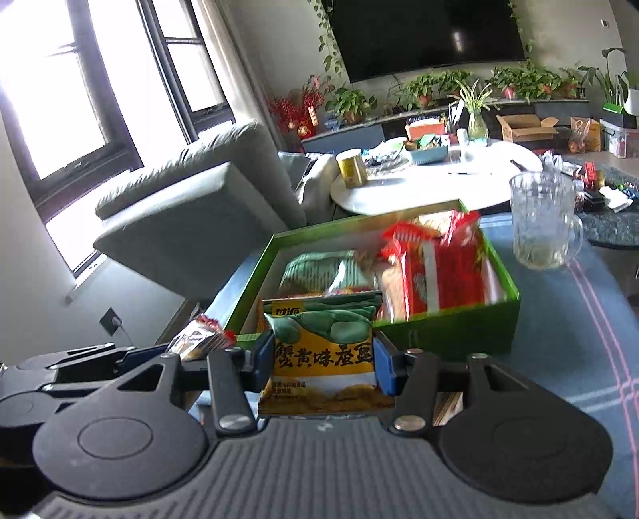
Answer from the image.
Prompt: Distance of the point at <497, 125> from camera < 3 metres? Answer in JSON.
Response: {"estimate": true}

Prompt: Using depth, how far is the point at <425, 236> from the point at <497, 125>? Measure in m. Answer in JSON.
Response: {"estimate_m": 2.174}

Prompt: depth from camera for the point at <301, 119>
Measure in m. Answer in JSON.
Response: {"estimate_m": 2.140}

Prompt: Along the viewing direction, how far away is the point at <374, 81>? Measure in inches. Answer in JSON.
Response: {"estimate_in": 79.7}

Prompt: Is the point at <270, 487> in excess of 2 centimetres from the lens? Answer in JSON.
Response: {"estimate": true}

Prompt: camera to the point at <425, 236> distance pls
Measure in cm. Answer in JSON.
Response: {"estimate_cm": 29.5}

